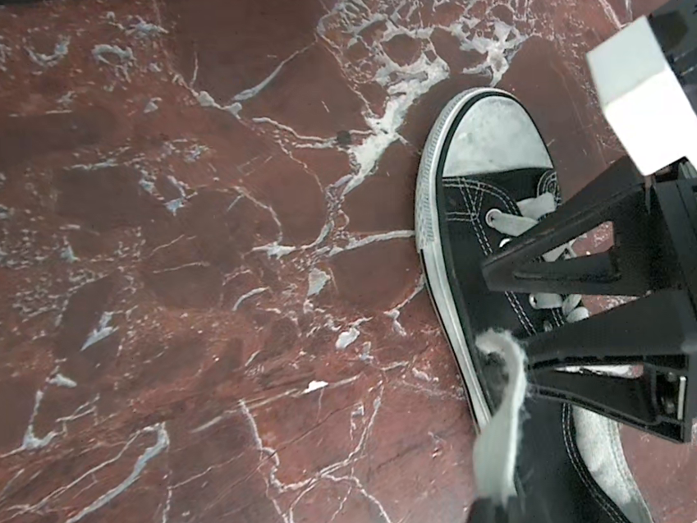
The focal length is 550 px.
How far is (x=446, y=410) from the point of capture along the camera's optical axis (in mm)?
305

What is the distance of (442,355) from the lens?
311mm

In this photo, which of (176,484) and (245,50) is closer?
(176,484)

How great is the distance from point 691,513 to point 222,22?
396mm

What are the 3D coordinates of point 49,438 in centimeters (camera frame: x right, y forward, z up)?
(-11.3, 27.2, -6.5)

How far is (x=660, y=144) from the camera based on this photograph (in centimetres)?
12.8

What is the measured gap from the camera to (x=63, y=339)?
11.02 inches

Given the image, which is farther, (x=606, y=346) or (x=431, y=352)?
(x=431, y=352)

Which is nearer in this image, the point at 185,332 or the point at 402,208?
the point at 185,332

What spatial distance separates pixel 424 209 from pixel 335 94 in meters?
0.084

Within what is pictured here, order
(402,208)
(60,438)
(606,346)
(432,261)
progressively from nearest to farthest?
(606,346)
(60,438)
(432,261)
(402,208)

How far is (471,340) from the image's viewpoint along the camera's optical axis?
0.949 ft

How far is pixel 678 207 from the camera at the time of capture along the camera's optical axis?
7.20 inches

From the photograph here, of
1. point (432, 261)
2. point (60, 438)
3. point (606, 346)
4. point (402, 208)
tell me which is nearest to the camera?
point (606, 346)

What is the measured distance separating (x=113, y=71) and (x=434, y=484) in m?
0.253

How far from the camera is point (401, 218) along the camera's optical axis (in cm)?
32.3

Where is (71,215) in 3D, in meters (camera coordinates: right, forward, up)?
(-0.117, 0.291, 0.021)

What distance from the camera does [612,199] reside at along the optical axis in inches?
7.93

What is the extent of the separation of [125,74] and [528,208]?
0.215m

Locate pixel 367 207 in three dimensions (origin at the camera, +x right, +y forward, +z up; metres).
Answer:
(0.013, 0.320, 0.029)

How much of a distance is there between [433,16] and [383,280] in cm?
17.3

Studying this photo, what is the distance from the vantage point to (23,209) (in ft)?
0.942

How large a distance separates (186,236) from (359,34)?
0.493 ft
